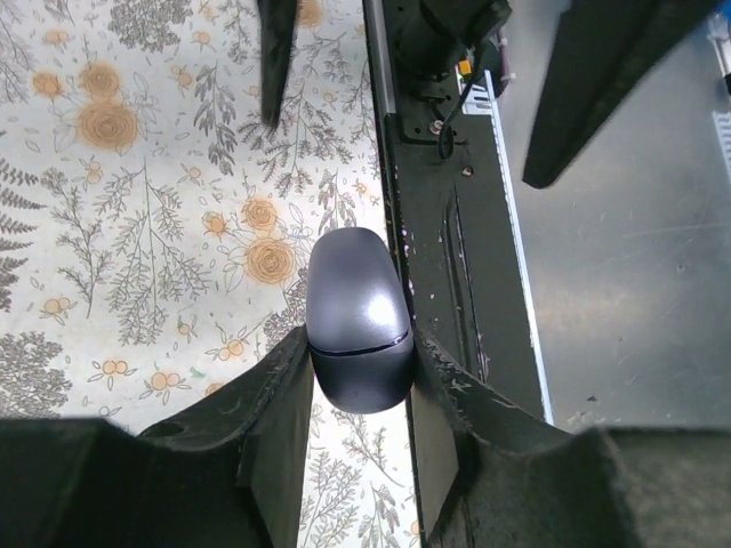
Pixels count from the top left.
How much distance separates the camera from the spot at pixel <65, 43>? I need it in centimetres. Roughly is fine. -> 41 centimetres.
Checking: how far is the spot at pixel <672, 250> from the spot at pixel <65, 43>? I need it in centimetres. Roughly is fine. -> 64 centimetres.
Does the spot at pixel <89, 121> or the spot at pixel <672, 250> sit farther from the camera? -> The spot at pixel <672, 250>.
